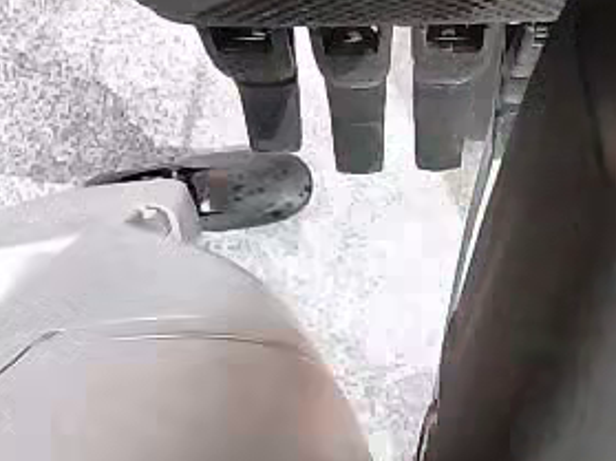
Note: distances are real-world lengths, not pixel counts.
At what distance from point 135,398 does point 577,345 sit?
2.86 inches

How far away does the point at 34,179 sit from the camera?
0.541 metres

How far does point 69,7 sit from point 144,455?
0.518 m

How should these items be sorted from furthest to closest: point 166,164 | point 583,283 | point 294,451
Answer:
point 166,164 > point 294,451 > point 583,283

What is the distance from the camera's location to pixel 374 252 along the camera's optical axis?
59.1 centimetres

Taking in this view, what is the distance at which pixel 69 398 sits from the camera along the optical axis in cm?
10.9

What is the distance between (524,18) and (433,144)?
0.079m

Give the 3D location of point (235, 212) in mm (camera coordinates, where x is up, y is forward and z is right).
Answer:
(13, 542, -57)

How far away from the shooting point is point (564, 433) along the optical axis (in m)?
0.064

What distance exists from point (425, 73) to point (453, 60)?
1.1 cm

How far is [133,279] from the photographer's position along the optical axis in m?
0.148

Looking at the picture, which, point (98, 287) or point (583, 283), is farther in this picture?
point (98, 287)

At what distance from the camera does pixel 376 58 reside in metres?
0.138

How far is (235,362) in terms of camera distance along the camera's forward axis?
0.387 ft

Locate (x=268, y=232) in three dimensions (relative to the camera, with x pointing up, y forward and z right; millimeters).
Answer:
(-4, 577, -33)

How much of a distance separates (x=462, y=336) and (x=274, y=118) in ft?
0.327

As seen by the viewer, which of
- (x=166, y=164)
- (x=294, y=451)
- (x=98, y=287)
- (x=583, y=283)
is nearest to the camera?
(x=583, y=283)

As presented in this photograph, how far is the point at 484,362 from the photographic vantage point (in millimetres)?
69

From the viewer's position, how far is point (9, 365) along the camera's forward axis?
0.402 feet

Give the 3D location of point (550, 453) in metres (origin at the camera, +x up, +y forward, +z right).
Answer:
(-0.023, 0.066, 0.025)

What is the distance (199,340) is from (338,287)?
0.467 metres

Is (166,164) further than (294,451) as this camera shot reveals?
Yes
